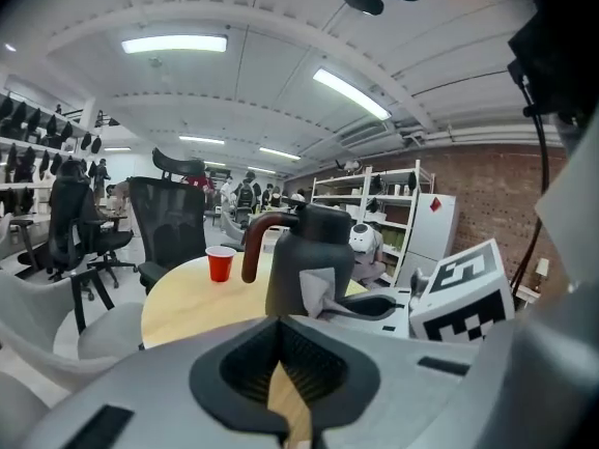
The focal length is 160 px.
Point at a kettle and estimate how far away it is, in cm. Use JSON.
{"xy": [315, 243], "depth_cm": 20.5}
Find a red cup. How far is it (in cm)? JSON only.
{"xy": [221, 257], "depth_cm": 35.0}
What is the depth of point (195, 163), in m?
0.90
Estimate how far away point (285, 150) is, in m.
4.88
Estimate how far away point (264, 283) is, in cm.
41.3
